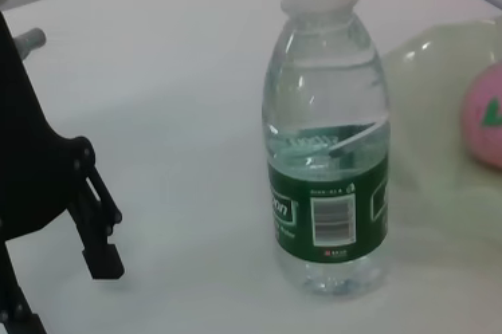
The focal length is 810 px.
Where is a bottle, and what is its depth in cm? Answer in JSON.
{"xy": [325, 110], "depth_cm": 37.1}
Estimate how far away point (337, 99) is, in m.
0.368
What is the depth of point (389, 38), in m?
0.651
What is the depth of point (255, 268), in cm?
47.5
